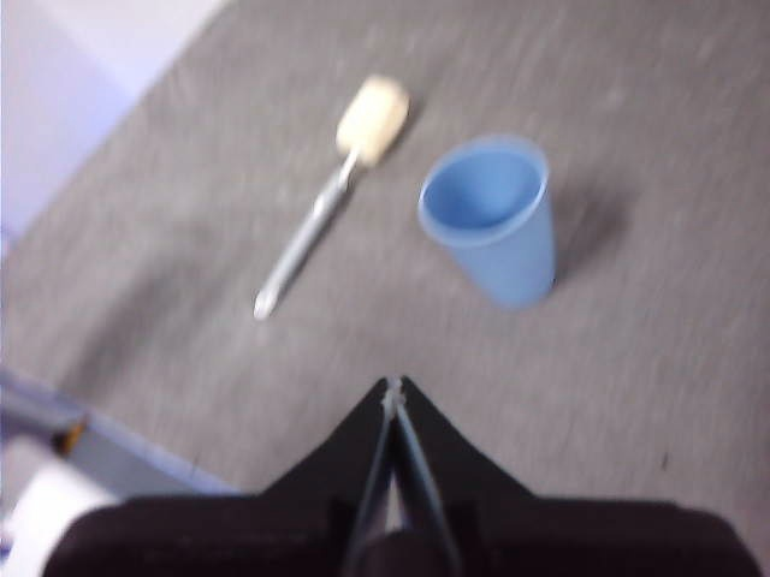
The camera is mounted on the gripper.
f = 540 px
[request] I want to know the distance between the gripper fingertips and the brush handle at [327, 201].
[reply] About 435 millimeters.
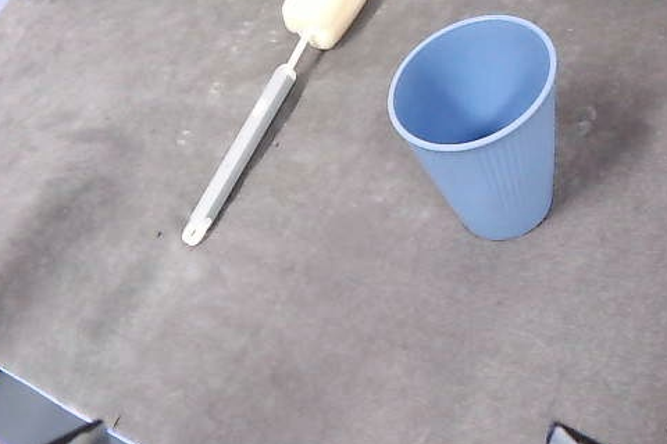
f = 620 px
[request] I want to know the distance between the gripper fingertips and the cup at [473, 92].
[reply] About 285 millimeters.
